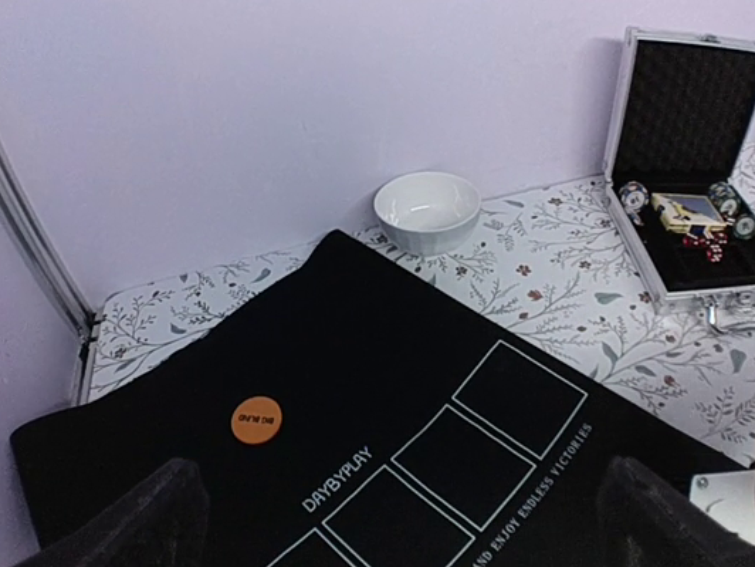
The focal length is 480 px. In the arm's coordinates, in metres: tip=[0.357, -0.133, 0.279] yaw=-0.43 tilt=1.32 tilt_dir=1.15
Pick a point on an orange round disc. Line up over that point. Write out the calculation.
Orange round disc: at (257, 415)
Going straight down, the gripper lands: below the image
Offset right in the image ≈ -0.146 m
Offset up in the image ≈ 0.176 m
Image right, in the arm's axes = (cos(yaw), sin(yaw)) = (cos(-0.43), sin(-0.43)) = (0.909, -0.417)
Image up, in the arm's axes = (-sin(yaw), cos(yaw)) = (0.417, 0.909)
Move = offset right · image right + offset up · image up = -0.146 · (0.909, -0.417) + 0.176 · (0.417, 0.909) = (-0.059, 0.221) m
Goal = tip + move = (0.357, -0.133) + (-0.059, 0.221) = (0.298, 0.088) m
Distance to move = √((-0.059)² + 0.221²) = 0.229 m
Lined up already (within 0.02 m)? 0.229 ≥ 0.02, so no
